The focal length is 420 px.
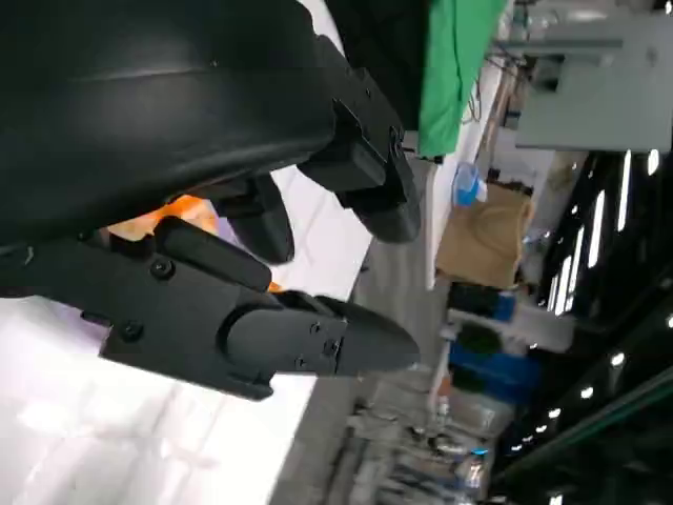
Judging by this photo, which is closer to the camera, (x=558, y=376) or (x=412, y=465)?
(x=412, y=465)

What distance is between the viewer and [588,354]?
488.0 cm

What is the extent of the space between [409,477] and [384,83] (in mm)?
4225

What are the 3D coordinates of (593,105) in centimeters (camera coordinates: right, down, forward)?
(66.2, -39.2, 107.9)

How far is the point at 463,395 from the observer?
214.09 inches

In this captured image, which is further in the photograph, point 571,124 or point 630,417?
point 630,417

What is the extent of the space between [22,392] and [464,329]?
5.688m

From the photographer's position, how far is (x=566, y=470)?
4.453m

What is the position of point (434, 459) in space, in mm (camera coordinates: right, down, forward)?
(943, 2098, 4192)

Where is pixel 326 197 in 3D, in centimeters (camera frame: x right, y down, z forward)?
(-2.2, -8.1, 58.9)

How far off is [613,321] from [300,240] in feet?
16.732

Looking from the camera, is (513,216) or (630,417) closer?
(513,216)

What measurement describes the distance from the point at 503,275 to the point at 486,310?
4314mm

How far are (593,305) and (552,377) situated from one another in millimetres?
1023

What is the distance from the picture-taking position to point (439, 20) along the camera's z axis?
0.660 m

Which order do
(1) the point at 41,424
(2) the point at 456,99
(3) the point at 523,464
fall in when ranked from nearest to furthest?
1. (1) the point at 41,424
2. (2) the point at 456,99
3. (3) the point at 523,464

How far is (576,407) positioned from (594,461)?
641 mm

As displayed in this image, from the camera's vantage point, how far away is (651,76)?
1.049 metres

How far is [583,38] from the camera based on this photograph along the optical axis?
3.774ft

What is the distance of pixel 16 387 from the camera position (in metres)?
0.238

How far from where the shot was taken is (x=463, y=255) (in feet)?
4.310

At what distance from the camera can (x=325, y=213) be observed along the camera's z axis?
59.4cm

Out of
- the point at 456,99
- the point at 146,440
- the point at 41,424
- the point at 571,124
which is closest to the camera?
the point at 41,424
